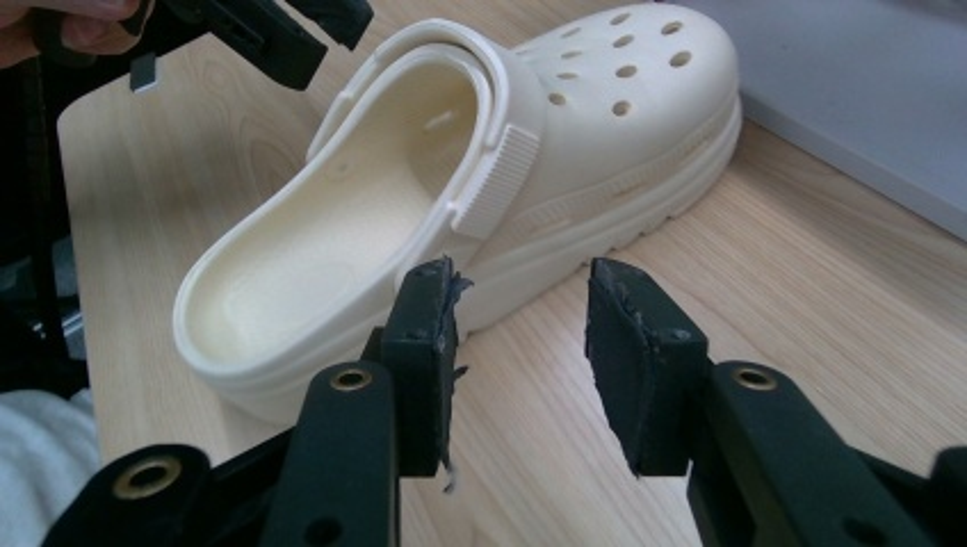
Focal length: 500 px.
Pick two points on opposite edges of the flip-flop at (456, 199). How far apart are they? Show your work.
Actual size ≈ 11.4 cm
Opposite edges: (373, 55), (518, 305)
Apparent size = √((518 - 373)² + (305 - 55)²) = 289 px
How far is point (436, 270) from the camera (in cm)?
9.9
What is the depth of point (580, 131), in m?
0.173
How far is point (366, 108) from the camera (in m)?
0.194
